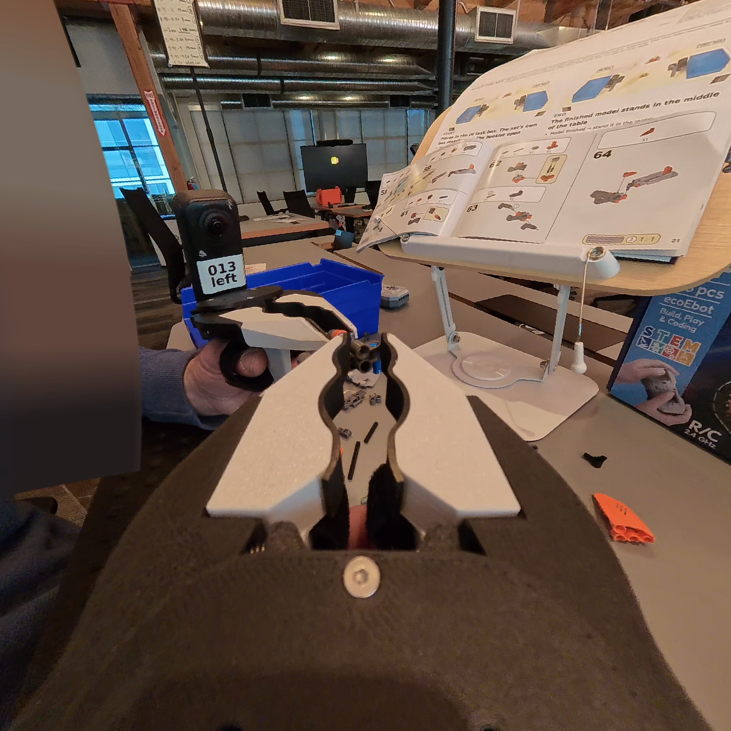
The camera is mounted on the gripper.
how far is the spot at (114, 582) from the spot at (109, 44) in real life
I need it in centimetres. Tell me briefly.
Roughly 645.7 cm in a straight line.

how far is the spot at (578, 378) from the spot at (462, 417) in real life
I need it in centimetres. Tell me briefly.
Roughly 39.1 cm in a straight line.

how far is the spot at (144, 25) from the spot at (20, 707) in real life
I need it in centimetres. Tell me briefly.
Roughly 614.5 cm in a straight line.

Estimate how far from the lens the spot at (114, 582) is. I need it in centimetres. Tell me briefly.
5.2 cm from the camera.

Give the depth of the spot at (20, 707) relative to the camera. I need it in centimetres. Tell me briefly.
Maybe 15.9 cm.

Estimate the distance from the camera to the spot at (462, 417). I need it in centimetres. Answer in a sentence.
The spot at (462, 417) sits about 8.6 cm away.

